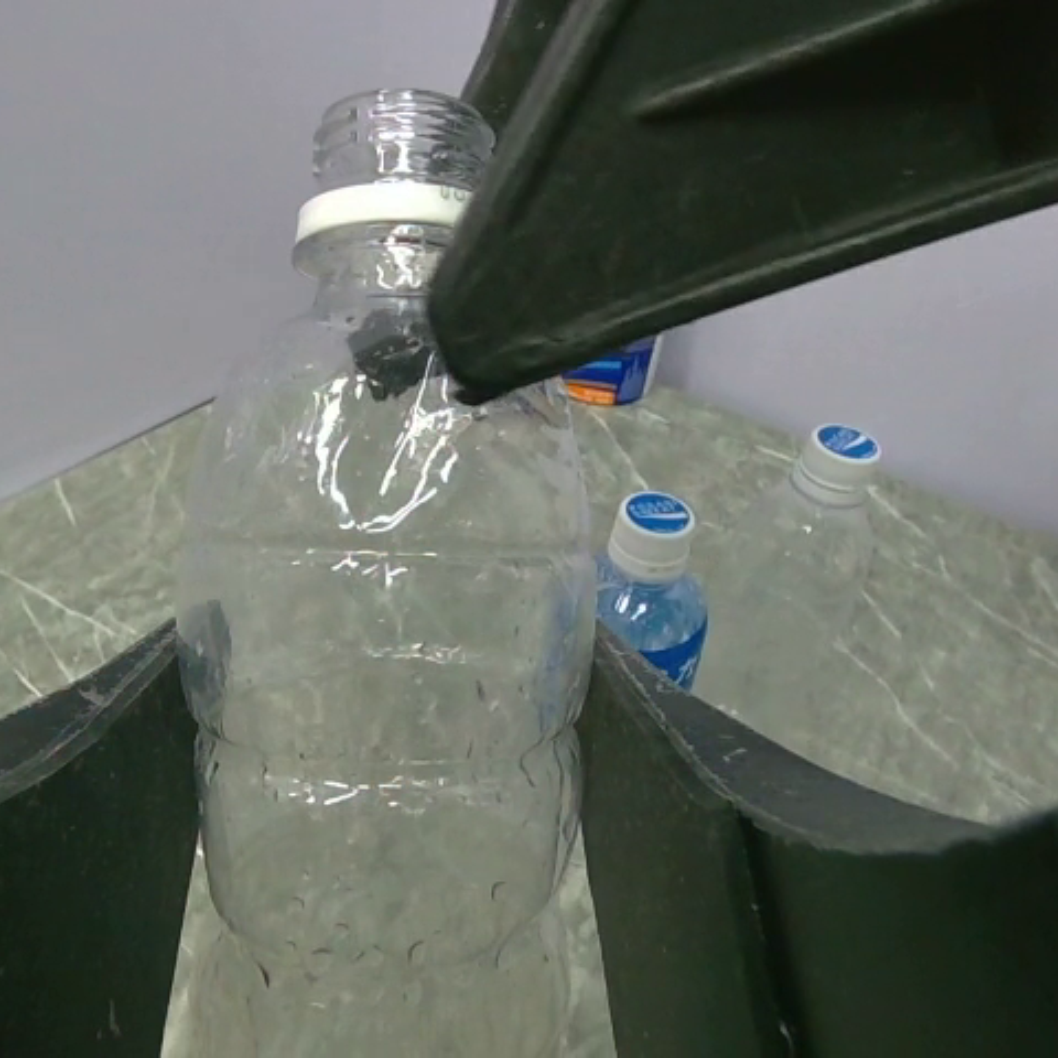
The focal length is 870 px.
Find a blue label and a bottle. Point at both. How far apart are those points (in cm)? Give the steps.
Blue label: pixel (845, 441), depth ≈ 36.9 cm
Bottle: pixel (384, 596), depth ≈ 10.1 cm
Gap across the image ≈ 18.8 cm
Depth gap = 36.9 - 10.1 = 26.8 cm
Straight-line distance = √(gap across the image² + depth gap²) = √(18.8² + 26.8²) = 32.7 cm
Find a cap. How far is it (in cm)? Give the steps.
Pixel: (649, 545)
Opposite edges: (642, 581), (660, 495)
Apparent size = √((660 - 642)² + (581 - 495)²) = 88 px
Physical size ≈ 3.5 cm
Depth = focal length · physical size / apparent size = 870 · 3.5 / 88 = 34.6 cm
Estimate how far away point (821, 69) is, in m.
0.091
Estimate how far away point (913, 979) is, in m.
0.049
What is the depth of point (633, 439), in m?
0.754
